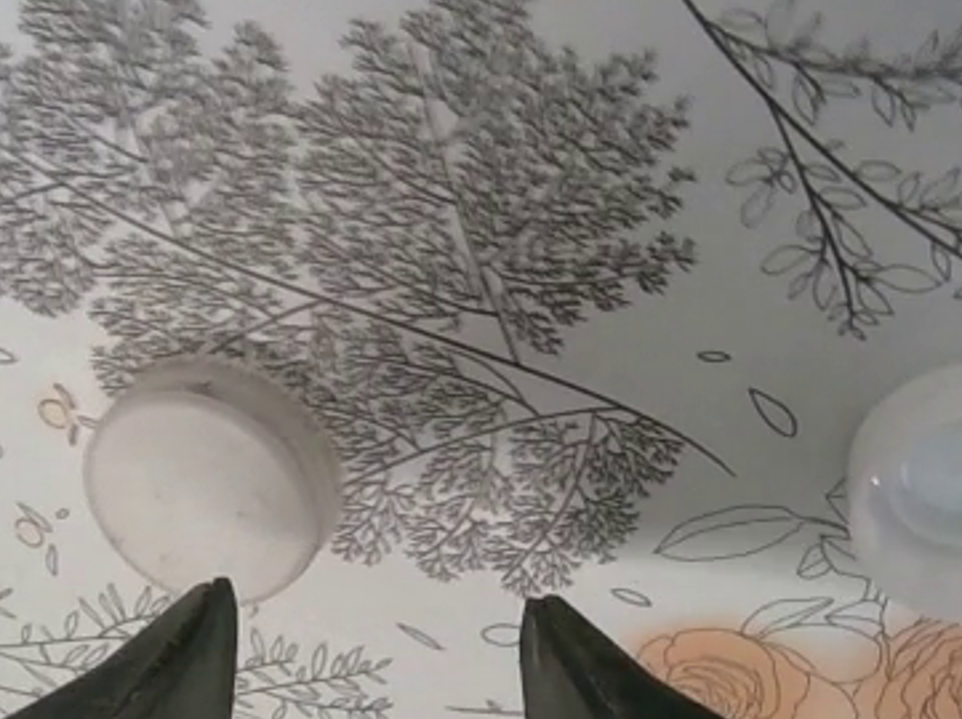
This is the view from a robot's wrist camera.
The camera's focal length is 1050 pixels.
For my lab report, what is the width of the small white bottle cap at (209, 478) in centimeters? A rough figure will do. -> 4 cm
What distance is the small white bottle cap at (209, 478) from the camera at in centimeters? A rough figure will do. -> 17 cm
